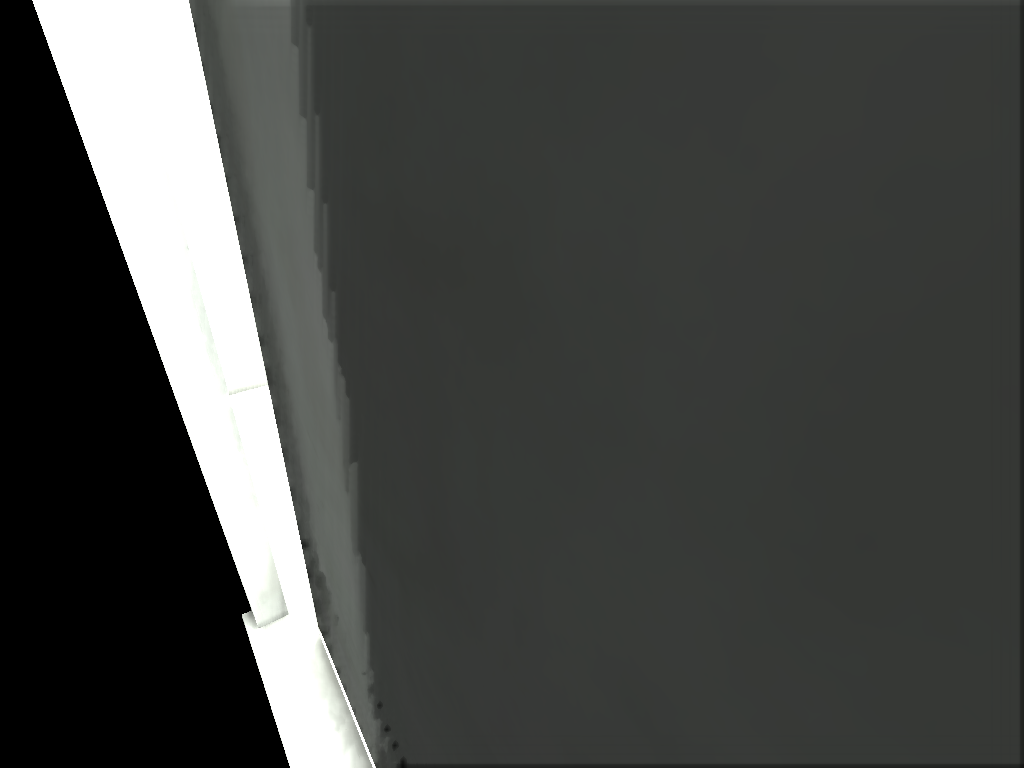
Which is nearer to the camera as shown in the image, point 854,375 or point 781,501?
point 854,375

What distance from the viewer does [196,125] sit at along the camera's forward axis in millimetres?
1934

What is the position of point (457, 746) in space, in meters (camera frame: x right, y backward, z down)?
(-0.063, -0.656, 0.419)

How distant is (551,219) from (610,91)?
0.185ft

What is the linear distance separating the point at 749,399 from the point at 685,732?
174 millimetres

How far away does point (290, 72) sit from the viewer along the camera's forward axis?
46.2cm

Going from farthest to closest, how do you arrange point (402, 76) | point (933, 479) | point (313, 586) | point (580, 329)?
point (313, 586)
point (402, 76)
point (580, 329)
point (933, 479)

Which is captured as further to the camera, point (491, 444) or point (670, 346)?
point (491, 444)

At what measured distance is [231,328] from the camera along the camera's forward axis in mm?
2472

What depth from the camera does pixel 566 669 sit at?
1.136ft

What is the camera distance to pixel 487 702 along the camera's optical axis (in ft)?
1.658

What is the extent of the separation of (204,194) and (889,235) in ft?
7.846

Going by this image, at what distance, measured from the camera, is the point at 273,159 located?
1.938 feet

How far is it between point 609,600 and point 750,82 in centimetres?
22.9

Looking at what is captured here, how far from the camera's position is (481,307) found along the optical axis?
1.001ft

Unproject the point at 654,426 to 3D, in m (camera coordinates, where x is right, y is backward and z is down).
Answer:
(0.055, -0.217, 0.016)

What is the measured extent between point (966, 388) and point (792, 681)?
12.2cm

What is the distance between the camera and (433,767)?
2.709ft

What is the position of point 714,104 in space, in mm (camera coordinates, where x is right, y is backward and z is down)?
(56, -158, -78)

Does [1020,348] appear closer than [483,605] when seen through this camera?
Yes

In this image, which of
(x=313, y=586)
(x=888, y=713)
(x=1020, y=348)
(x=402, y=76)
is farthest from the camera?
(x=313, y=586)

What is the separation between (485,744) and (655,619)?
1.302ft

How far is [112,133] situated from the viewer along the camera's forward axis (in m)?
0.865
